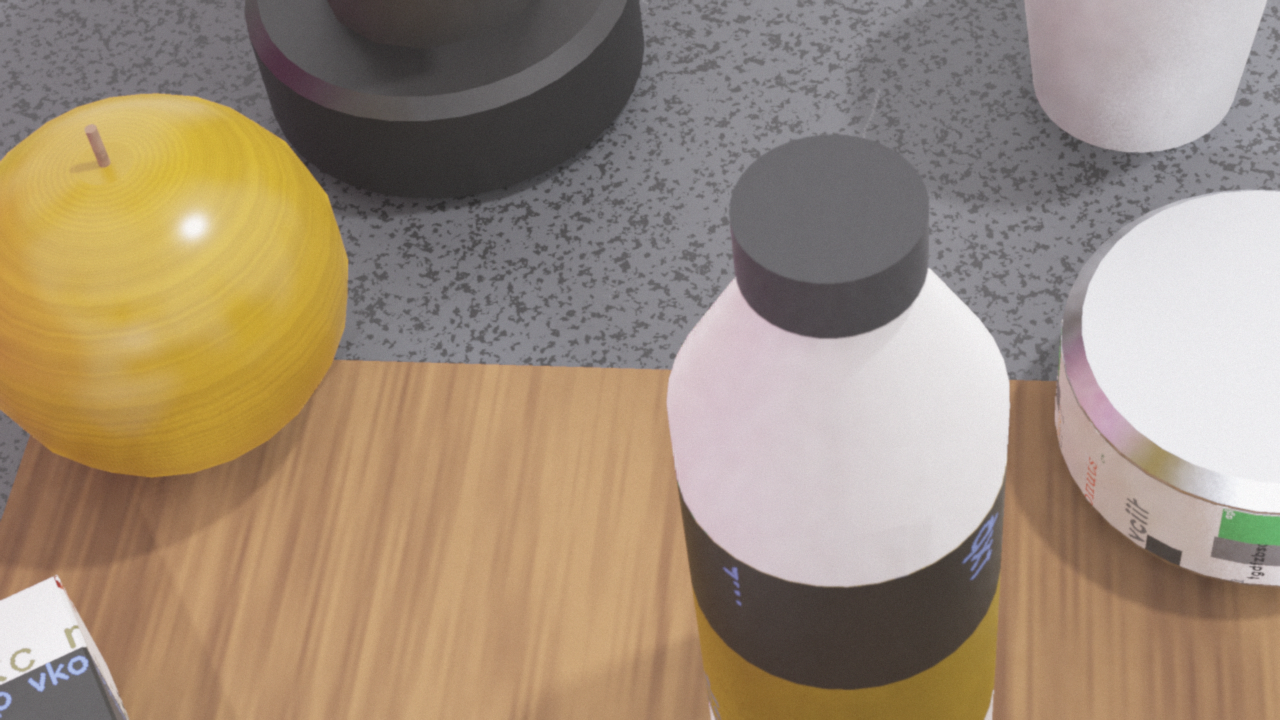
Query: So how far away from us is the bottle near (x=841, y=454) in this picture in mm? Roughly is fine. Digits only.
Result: 349
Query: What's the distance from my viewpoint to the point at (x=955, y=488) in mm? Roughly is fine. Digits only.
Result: 357
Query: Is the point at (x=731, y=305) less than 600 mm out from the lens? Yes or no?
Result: yes
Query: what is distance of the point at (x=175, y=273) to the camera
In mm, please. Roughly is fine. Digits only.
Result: 453
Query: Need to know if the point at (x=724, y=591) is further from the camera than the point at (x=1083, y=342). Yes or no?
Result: no
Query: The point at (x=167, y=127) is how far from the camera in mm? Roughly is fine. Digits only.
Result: 469
